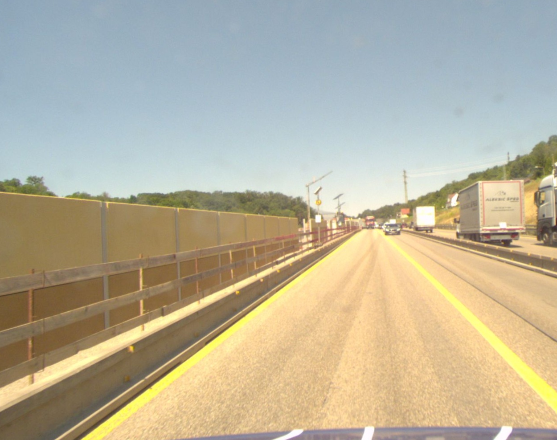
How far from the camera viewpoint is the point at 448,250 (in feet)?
64.9

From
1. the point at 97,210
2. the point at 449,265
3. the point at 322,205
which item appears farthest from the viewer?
the point at 322,205

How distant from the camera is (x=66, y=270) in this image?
44.1 ft

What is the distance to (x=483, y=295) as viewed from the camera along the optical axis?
25.9 feet

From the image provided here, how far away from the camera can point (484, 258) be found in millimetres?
14654

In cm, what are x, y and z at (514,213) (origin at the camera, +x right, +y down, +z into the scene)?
(1132, -33, 1732)

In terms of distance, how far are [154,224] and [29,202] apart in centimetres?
590

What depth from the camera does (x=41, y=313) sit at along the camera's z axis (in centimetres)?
1245

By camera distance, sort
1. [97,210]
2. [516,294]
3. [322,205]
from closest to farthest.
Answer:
1. [516,294]
2. [97,210]
3. [322,205]

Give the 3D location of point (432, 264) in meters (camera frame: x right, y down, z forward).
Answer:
(5.81, 1.67, 14.21)

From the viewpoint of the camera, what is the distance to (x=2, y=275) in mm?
11478

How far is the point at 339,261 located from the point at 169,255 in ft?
24.1

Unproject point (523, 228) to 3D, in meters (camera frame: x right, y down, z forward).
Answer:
(11.72, 0.41, 17.21)

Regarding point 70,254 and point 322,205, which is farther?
point 322,205

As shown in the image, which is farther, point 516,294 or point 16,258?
point 16,258

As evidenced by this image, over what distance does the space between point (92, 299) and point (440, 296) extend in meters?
11.0

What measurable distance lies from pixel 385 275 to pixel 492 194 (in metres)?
9.25

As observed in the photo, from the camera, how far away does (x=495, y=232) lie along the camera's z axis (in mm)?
17572

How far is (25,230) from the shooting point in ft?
39.9

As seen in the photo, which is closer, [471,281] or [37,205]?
[471,281]

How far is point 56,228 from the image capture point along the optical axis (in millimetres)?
13180

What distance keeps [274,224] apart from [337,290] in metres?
27.1

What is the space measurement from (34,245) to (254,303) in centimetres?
717
